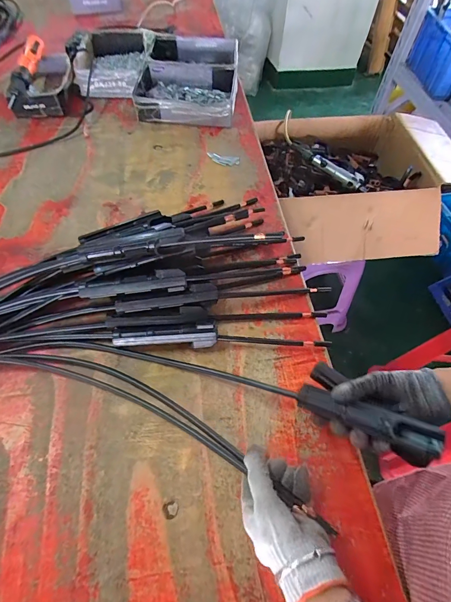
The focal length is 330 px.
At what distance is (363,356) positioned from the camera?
53.45 inches

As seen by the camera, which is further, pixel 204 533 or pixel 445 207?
pixel 445 207

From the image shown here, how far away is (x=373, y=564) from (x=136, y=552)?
270mm

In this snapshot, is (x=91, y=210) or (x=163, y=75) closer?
(x=91, y=210)

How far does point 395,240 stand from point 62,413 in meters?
0.854

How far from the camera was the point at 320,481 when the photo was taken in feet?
1.386

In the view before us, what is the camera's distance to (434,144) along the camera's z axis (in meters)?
0.991

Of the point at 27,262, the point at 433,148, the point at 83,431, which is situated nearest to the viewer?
the point at 83,431

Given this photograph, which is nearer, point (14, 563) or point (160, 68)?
point (14, 563)

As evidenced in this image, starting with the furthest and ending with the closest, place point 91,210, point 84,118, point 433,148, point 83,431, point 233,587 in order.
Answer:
point 433,148 > point 84,118 > point 91,210 > point 83,431 > point 233,587

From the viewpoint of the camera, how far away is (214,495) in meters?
0.412

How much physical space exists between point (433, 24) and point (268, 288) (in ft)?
5.572

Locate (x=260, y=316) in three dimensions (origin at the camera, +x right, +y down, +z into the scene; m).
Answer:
(0.058, 0.026, 0.548)

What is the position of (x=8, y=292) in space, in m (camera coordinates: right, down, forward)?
(-0.343, -0.014, 0.524)

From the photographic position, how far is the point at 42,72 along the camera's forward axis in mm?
982

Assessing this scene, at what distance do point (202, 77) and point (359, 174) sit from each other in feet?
1.781

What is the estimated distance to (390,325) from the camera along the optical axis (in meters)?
1.434

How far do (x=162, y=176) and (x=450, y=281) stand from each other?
1352mm

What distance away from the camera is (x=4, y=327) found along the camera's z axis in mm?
504

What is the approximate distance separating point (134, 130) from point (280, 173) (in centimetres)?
46.1

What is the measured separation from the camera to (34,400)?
468mm

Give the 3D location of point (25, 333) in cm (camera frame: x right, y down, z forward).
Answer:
(-30.4, 5.0, 50.6)

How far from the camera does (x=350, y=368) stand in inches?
52.60
